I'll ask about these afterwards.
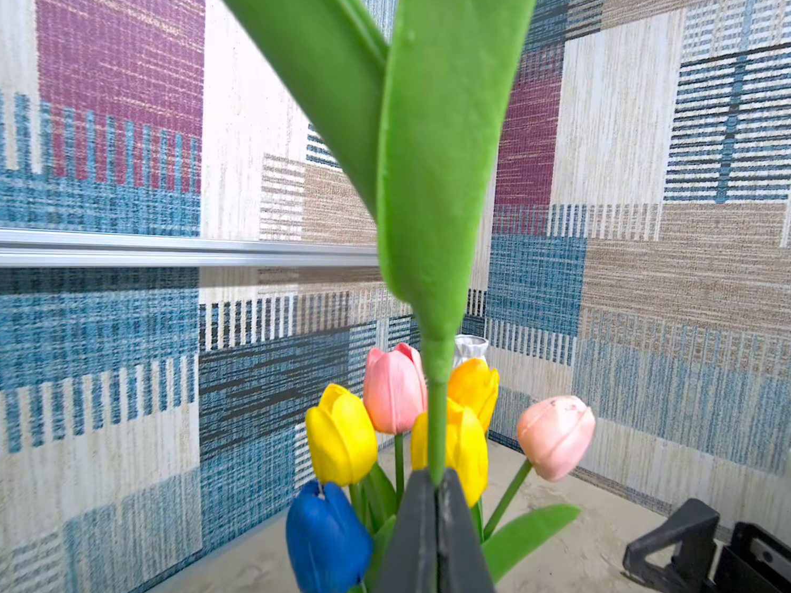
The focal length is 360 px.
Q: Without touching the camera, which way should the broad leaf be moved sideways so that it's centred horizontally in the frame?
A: left
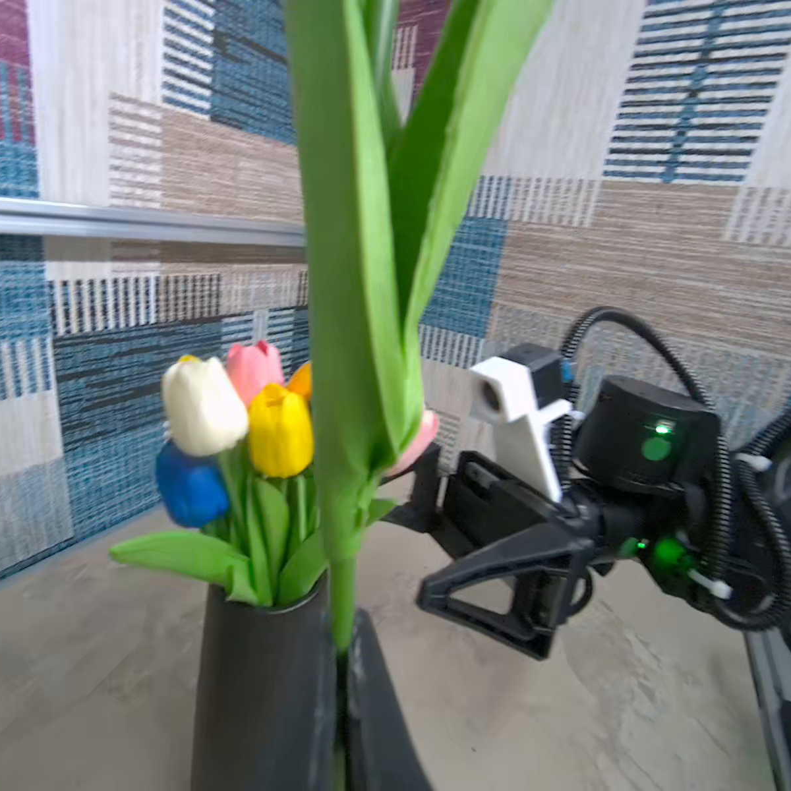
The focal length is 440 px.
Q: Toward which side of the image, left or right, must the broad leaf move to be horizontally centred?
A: right
